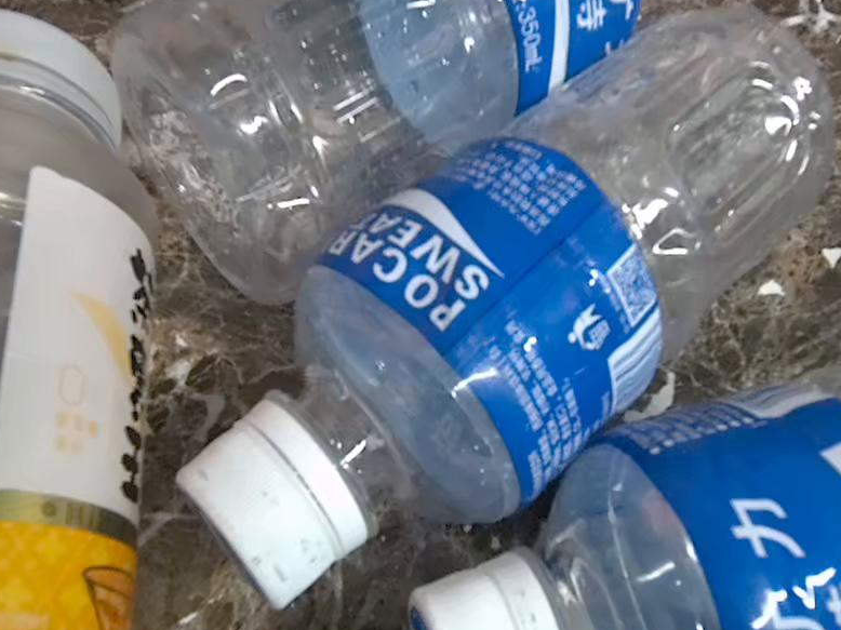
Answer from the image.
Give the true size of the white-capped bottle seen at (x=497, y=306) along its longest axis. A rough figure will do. 156 millimeters
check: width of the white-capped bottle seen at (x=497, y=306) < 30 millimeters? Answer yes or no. no
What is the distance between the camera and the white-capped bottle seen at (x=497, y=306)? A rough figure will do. 125 millimeters
